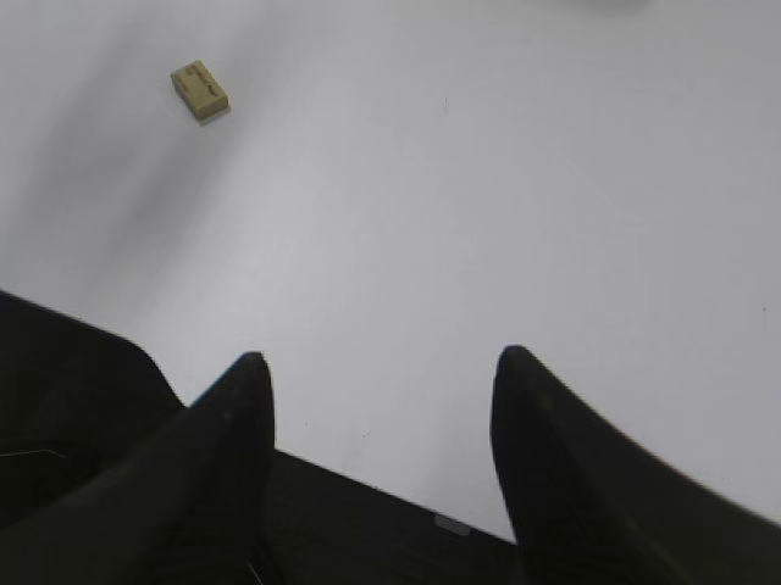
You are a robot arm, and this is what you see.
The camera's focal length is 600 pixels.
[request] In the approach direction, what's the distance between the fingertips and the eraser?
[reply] 0.279 metres.
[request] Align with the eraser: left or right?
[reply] Left.
